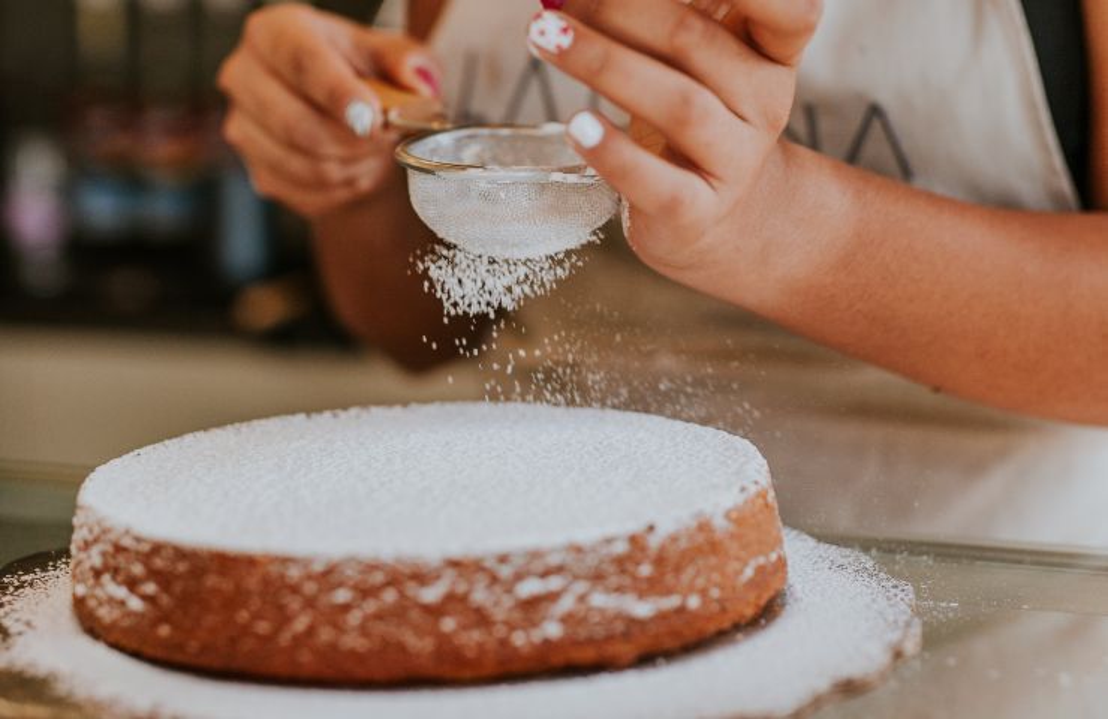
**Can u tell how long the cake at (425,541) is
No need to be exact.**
I'd guess 205mm.

